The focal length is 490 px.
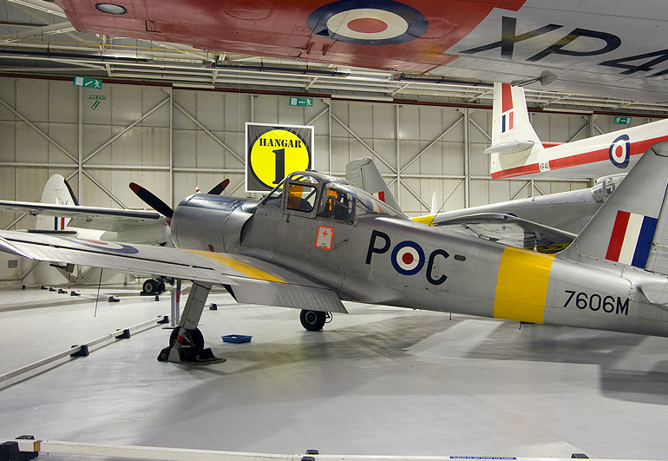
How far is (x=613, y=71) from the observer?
18.4 feet

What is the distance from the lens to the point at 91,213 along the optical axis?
11.7 m

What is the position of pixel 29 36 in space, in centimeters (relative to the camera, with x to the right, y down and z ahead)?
(-1105, -704, 1826)

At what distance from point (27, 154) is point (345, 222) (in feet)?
69.2

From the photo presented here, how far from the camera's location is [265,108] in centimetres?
2404

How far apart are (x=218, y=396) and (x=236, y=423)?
806 millimetres

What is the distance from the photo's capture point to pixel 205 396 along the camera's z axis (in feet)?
14.6

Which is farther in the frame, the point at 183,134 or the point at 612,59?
the point at 183,134

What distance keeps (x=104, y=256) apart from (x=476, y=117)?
24.9 meters

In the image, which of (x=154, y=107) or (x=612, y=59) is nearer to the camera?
(x=612, y=59)

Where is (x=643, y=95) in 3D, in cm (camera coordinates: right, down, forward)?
(405, -176, 638)

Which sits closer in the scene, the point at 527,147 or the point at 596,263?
the point at 596,263

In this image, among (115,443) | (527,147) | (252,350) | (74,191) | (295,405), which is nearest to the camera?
(115,443)

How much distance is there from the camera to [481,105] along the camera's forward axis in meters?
26.6

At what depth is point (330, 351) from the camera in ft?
21.9

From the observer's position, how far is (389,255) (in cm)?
608

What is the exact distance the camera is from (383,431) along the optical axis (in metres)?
3.51

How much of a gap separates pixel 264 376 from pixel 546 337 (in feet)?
16.5

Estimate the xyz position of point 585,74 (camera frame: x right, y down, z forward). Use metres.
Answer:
(2.97, -1.84, 5.78)

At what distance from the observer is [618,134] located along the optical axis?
10513 millimetres

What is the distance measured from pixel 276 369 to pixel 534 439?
9.89 ft

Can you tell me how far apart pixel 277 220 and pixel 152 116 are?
1885 cm

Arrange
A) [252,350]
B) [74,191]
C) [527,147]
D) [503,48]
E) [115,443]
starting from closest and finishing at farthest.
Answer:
[115,443] < [503,48] < [252,350] < [527,147] < [74,191]
